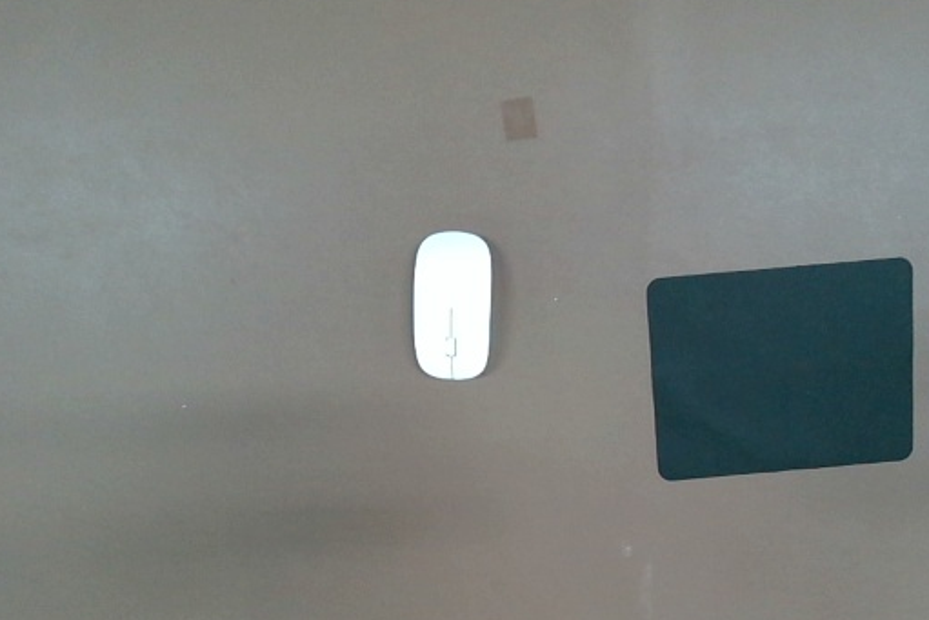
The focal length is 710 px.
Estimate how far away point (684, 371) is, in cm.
55.7
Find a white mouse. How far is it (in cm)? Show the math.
Position in the image: (451, 270)
Edges: (449, 379), (454, 232)
Size in pixels = sqrt((454 - 449)^2 + (379 - 232)^2) = 147 px
Physical size: about 11.3 cm
Depth = focal length * physical size / size in pixels = 710 * 11.3 / 147 = 54.6 cm
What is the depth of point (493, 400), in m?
0.564
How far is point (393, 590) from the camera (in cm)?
59.4
